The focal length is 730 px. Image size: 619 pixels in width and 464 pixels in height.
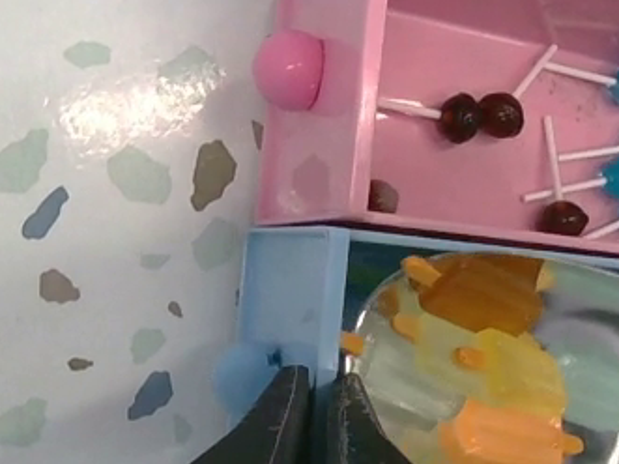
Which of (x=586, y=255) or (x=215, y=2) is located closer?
(x=586, y=255)

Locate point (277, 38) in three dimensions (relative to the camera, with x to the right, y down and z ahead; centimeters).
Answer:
(-0.7, -4.5, 17.5)

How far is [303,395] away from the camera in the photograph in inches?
4.92

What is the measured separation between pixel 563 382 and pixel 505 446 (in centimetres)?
2.0

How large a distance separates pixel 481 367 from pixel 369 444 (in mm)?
63

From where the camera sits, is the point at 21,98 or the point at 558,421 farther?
the point at 21,98

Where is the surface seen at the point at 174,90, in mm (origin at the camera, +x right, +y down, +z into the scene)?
(-37, -39, 209)

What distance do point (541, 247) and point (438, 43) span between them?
0.286 feet

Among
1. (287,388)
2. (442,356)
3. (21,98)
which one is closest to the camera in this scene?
(287,388)

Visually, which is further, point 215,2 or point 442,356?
point 215,2

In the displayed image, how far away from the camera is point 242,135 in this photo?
0.215 m

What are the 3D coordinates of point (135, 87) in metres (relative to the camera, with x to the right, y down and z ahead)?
(-0.047, -0.040, 0.206)

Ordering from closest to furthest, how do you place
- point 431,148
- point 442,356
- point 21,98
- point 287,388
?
point 287,388, point 442,356, point 21,98, point 431,148

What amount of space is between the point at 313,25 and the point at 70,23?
0.068m

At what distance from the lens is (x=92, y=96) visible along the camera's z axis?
0.203 m

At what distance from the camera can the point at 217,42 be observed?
0.697ft

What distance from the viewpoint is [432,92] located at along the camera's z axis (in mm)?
228

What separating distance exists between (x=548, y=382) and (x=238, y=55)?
125 mm

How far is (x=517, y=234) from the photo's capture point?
16.2 cm

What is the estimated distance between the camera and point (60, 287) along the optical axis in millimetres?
201

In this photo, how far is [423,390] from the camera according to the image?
15.2 cm

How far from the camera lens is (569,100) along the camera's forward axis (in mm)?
243

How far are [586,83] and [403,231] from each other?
13.0 cm
